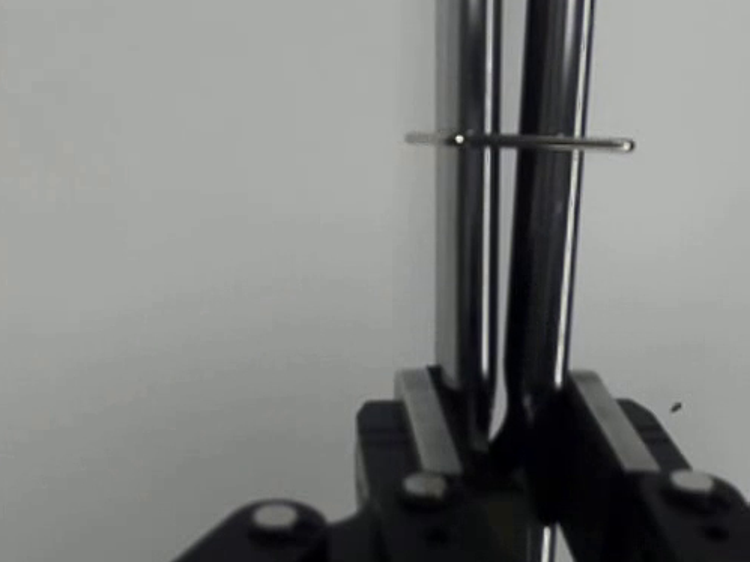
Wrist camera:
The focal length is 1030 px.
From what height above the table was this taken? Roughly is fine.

9 inches

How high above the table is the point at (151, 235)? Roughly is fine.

0 inches

